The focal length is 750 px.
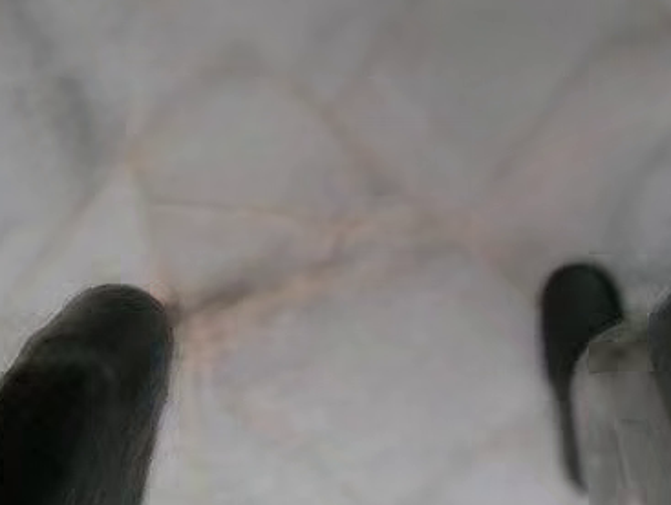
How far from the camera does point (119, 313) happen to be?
89 millimetres

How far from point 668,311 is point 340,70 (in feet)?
1.77

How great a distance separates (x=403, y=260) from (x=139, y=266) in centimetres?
22.4

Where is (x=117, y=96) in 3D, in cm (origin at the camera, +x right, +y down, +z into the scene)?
(-18.2, -13.1, 63.7)

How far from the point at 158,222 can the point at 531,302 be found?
31.6cm

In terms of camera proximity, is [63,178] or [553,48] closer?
[553,48]

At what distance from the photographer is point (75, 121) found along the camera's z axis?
0.64m

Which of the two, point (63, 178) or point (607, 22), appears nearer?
point (607, 22)

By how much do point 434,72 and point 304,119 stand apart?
112mm

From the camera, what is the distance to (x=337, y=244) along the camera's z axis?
2.023ft

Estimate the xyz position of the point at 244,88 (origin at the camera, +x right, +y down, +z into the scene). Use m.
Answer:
(-0.075, -0.135, 0.623)

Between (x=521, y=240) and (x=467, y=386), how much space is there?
0.415 ft

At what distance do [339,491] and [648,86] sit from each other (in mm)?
413

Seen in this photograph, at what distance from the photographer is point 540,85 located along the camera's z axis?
59.2cm

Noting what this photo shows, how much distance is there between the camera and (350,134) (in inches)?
24.13

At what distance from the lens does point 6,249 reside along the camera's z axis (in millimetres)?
656

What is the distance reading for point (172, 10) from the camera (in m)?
0.63

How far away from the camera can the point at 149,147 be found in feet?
2.08

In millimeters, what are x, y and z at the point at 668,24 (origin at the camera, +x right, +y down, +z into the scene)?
(260, -178, 578)

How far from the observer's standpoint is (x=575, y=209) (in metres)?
0.59
